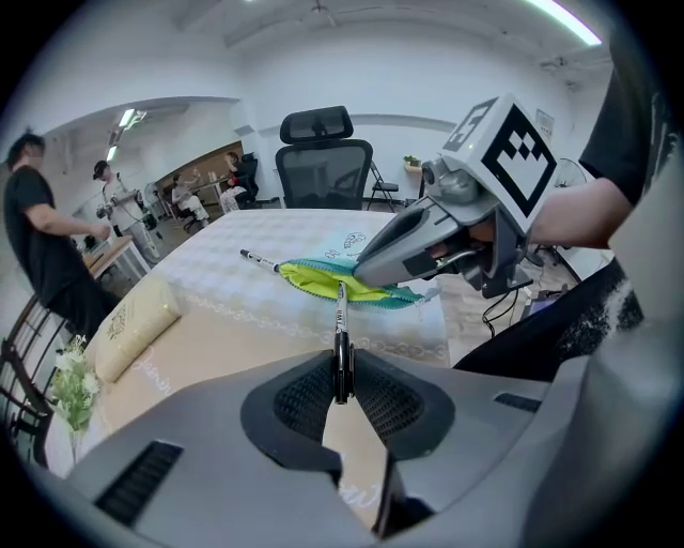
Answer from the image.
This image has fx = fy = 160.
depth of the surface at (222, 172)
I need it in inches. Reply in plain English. The depth of the surface at (222, 172) is 111.5in.
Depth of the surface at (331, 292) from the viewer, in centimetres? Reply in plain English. The surface at (331, 292) lies at roughly 16.6cm from the camera.
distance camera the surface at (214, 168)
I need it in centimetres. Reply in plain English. The camera sees the surface at (214, 168) at a depth of 277.7cm.
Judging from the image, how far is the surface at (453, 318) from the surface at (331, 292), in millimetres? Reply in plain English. Measured point to point, the surface at (453, 318) and the surface at (331, 292) are 1321mm apart.
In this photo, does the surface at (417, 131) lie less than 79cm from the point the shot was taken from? No
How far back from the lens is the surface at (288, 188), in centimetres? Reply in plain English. The surface at (288, 188) lies at roughly 85.6cm from the camera.
